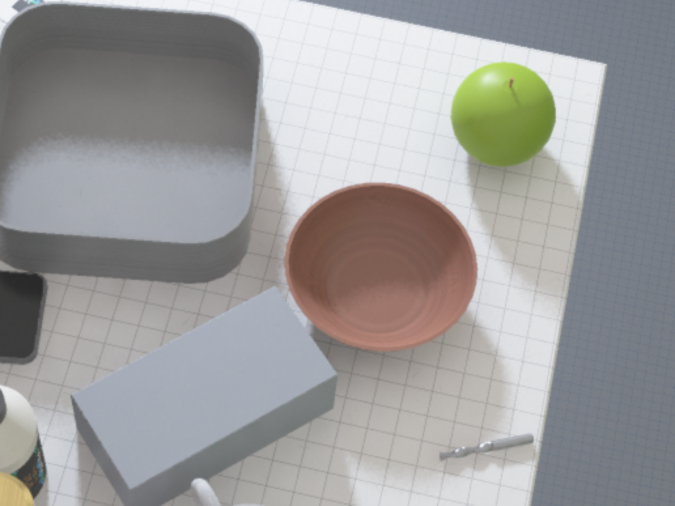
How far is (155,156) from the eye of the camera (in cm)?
130.9

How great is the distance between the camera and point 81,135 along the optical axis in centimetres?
131.4

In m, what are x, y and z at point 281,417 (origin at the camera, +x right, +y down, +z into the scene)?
(-0.038, 0.113, 1.170)

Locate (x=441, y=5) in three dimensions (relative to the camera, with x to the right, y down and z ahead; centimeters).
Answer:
(14.6, -34.7, 241.4)

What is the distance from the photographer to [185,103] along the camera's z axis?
1334mm

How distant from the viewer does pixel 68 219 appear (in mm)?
1277

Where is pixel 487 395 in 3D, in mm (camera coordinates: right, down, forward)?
(107, 102, 1228)

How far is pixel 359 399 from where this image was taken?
1.221m

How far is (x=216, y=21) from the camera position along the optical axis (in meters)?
1.314

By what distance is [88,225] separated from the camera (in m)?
1.275

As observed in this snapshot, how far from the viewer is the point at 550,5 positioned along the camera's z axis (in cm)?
242.6

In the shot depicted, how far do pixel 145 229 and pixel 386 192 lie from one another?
0.182 metres

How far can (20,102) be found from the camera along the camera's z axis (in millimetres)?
1326
